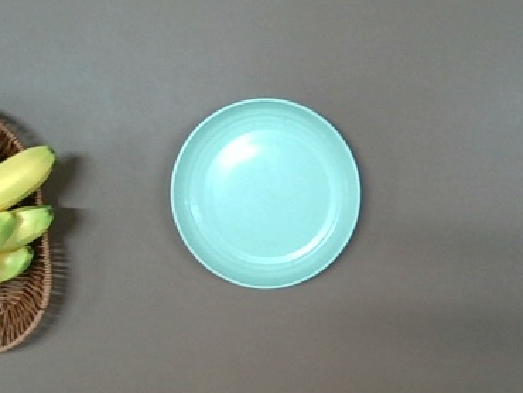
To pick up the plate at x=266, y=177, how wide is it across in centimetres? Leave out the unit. 19.8
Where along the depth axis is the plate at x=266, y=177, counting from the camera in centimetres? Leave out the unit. 58.6
